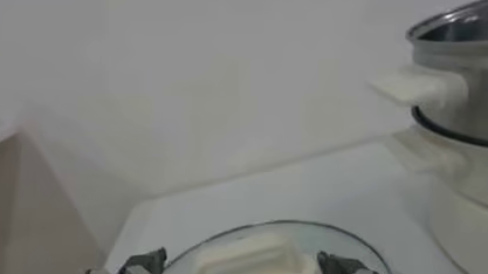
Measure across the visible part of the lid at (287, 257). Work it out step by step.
True size ≈ 24.9 cm
Edge pixels: (177, 257), (382, 257)
Apparent size = 382 − 177 = 205 px
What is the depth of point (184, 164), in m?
0.707
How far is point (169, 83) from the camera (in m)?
0.653
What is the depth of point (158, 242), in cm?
56.7
